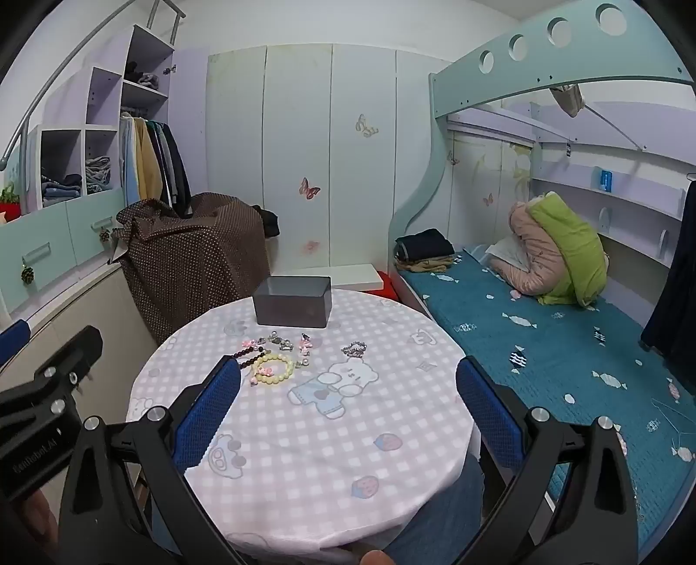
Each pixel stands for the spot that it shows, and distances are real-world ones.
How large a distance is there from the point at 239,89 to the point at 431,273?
1.571 m

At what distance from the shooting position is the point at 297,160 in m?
1.430

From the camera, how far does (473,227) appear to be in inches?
67.10

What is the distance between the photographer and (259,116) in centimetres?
128.3

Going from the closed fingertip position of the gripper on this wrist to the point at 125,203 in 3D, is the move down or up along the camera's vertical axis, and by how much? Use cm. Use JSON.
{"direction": "up", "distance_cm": 38.4}

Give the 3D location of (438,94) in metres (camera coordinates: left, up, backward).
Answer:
(-0.540, 1.125, -1.247)

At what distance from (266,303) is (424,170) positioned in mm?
1424

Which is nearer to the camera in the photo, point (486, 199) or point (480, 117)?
point (480, 117)

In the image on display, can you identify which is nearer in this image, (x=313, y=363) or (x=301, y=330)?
(x=313, y=363)

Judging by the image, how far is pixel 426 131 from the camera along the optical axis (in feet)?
4.688

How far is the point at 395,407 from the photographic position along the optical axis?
323mm

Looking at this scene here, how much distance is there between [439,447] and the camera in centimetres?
25.6

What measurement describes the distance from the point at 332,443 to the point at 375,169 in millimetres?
1515

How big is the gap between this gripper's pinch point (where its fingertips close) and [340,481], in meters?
0.198

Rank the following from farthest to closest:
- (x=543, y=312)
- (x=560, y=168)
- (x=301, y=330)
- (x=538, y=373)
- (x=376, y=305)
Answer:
1. (x=560, y=168)
2. (x=543, y=312)
3. (x=538, y=373)
4. (x=376, y=305)
5. (x=301, y=330)

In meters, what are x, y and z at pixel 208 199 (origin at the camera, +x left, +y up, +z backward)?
(0.742, 0.444, -1.245)

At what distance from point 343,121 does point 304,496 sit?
5.377ft

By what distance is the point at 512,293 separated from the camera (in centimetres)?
121.0

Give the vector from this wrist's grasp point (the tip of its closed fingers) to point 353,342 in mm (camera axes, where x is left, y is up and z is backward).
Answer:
(-8, -68, -336)

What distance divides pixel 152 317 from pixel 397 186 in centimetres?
149.8

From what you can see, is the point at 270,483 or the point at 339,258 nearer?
the point at 270,483

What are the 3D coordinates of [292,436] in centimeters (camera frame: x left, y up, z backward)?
(6.7, -18.6, -28.4)

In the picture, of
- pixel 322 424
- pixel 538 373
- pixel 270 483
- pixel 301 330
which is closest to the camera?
pixel 270 483

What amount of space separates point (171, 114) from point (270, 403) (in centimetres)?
166.3

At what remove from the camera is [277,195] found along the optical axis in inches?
58.89

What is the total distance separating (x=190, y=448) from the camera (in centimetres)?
6.0

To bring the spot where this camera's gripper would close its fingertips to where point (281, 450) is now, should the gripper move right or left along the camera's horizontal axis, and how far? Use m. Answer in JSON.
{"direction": "left", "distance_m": 0.078}
